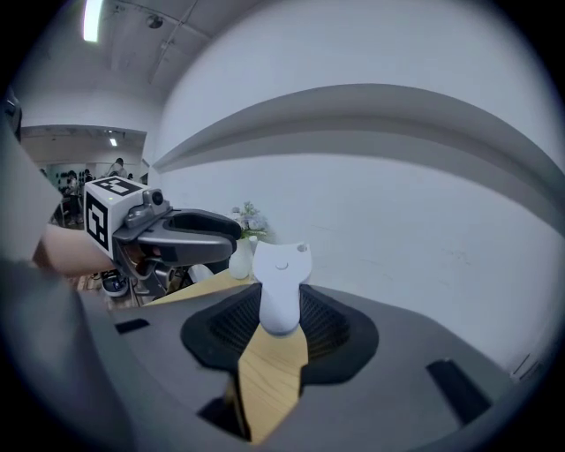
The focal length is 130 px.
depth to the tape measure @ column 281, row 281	10.9cm
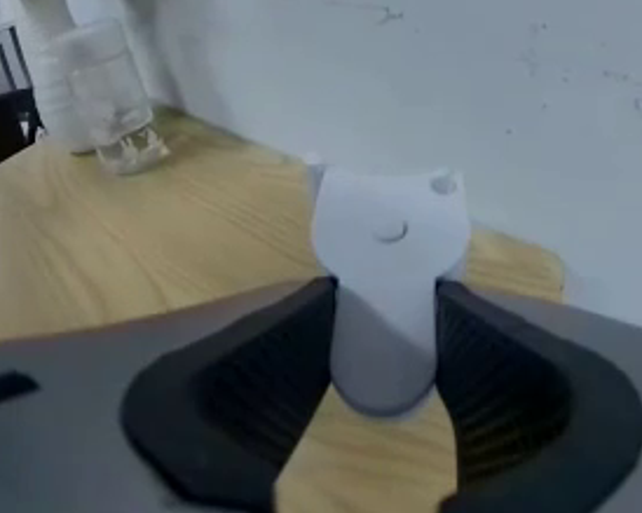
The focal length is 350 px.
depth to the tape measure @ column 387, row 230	11.5cm
